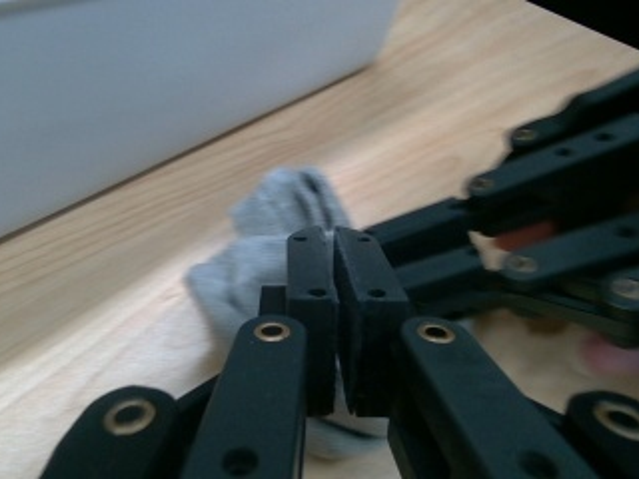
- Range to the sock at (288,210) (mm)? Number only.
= 132
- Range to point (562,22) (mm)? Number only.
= 404
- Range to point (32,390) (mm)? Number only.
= 114
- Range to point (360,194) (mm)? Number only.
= 195
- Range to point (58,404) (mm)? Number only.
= 114
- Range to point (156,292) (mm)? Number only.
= 142
